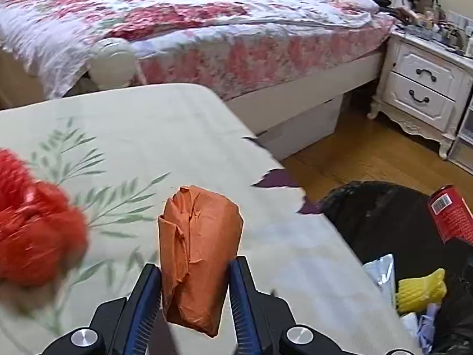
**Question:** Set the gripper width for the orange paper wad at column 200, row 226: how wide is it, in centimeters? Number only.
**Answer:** 2.4

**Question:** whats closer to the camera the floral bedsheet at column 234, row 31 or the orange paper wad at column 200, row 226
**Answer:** orange paper wad

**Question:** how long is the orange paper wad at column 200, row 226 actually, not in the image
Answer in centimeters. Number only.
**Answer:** 5.0

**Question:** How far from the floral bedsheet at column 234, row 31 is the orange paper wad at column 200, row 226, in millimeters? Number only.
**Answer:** 813

